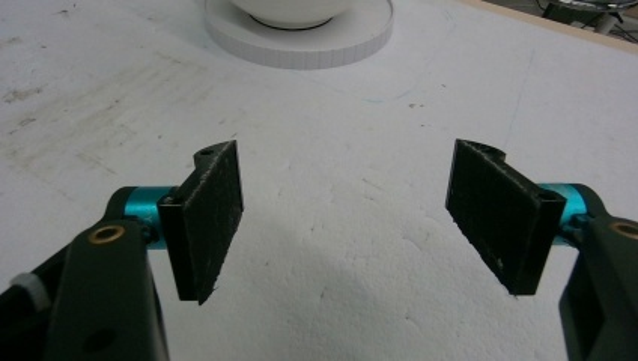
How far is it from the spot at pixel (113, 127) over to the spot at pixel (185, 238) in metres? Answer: 0.165 m
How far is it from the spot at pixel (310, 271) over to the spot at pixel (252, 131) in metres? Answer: 0.097 m
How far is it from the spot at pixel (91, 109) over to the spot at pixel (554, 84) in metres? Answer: 0.332 m
